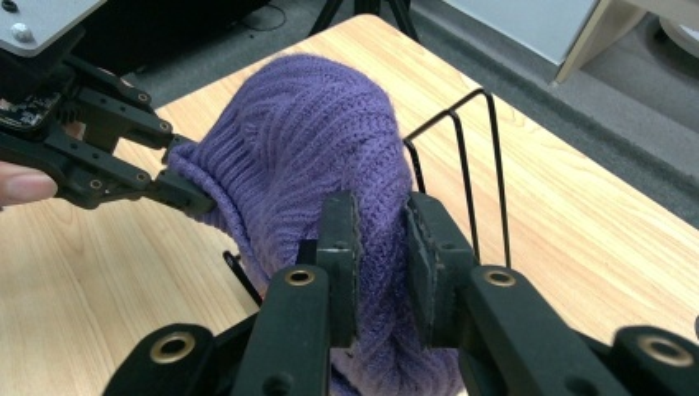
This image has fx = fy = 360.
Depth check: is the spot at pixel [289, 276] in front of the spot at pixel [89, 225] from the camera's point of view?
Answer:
Yes
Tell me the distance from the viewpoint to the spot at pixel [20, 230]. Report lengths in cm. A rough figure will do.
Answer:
35 cm
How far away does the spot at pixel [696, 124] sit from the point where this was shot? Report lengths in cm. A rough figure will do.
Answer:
118 cm
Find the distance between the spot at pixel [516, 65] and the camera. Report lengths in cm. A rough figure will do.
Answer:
136 cm
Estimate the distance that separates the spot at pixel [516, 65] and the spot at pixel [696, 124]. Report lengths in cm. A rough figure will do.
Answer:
60 cm
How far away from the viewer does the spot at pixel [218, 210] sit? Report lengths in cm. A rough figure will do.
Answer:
22 cm
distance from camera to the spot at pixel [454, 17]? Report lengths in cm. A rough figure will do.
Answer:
149 cm
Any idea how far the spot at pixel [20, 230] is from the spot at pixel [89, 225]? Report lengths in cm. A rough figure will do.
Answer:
7 cm
